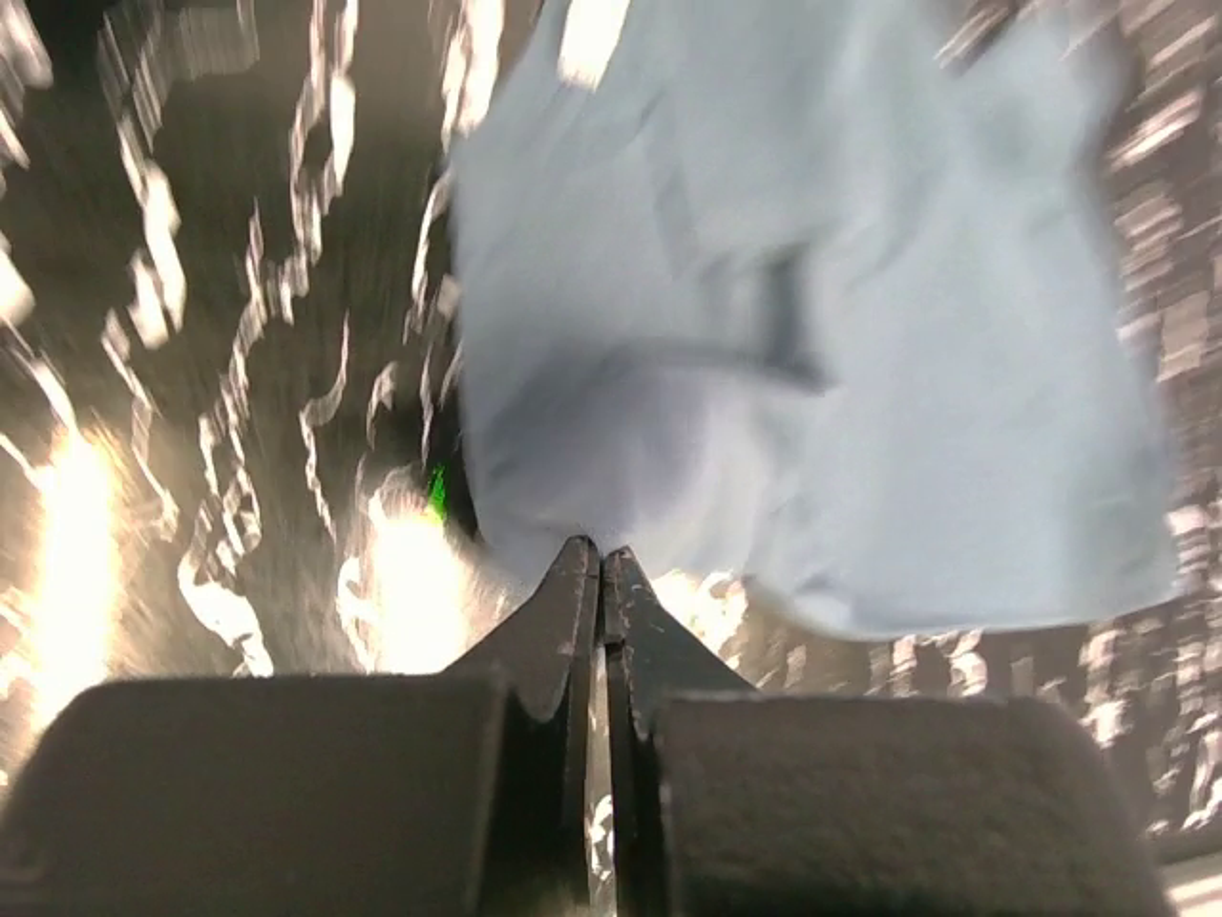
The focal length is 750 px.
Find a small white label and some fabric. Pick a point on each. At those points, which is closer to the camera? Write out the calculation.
Small white label: pixel (592, 62), depth ≈ 32.5 cm
Fabric: pixel (791, 276), depth ≈ 37.5 cm
Depths: 32.5 < 37.5
Closer to the camera: small white label
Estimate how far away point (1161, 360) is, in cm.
50.7
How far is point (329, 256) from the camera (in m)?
0.285
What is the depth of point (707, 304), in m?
0.356
